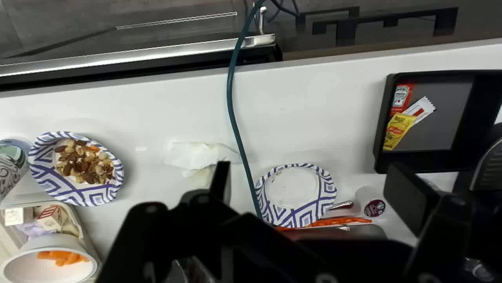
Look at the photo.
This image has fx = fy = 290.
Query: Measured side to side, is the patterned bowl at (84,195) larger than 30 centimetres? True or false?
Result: False
